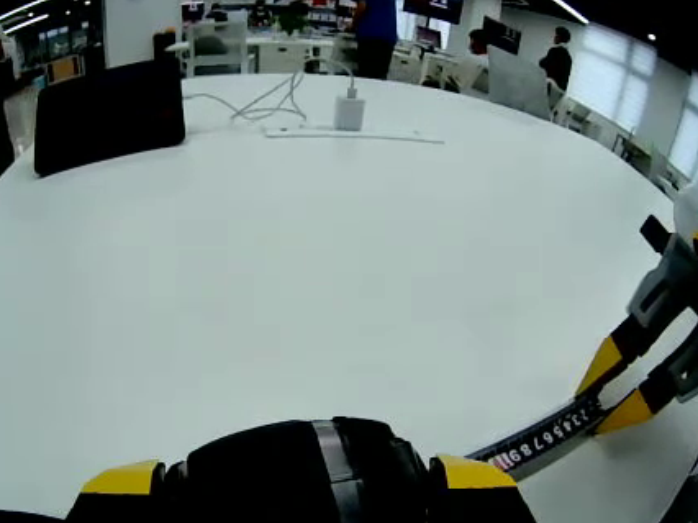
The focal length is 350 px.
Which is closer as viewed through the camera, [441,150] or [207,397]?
[207,397]

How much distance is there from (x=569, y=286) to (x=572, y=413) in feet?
0.521

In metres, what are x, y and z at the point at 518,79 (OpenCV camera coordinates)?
(0.804, -0.858, 1.338)

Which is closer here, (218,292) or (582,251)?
(218,292)

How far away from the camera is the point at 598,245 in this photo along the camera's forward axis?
0.390m

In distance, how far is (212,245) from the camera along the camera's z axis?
0.262 m

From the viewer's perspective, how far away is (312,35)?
3182 mm

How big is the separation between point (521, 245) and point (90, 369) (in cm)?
38.8

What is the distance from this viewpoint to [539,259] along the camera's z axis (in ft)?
1.064

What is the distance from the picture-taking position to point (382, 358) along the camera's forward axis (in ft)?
0.664

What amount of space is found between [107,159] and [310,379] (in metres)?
0.411

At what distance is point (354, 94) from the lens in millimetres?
496

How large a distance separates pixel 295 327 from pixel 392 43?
2.949 metres

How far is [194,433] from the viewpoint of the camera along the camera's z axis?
146 millimetres

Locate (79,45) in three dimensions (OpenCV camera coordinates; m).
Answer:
(-3.883, -3.442, 3.316)

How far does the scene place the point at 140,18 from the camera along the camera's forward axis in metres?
3.468

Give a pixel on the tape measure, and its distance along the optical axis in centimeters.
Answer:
(302,520), 6.2 centimeters

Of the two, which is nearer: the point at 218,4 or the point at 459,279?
the point at 459,279
